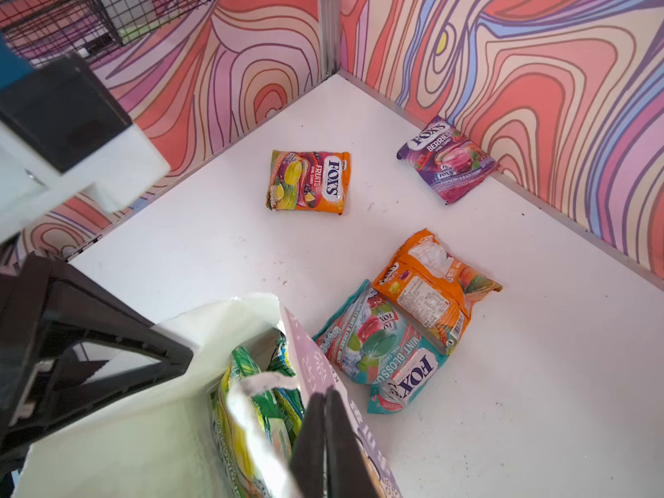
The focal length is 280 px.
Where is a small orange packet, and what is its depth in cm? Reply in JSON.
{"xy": [426, 281], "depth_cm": 39.3}
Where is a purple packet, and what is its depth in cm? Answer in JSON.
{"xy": [451, 163], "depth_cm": 50.2}
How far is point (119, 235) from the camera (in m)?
0.520
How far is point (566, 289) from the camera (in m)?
0.425
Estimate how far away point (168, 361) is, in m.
0.162
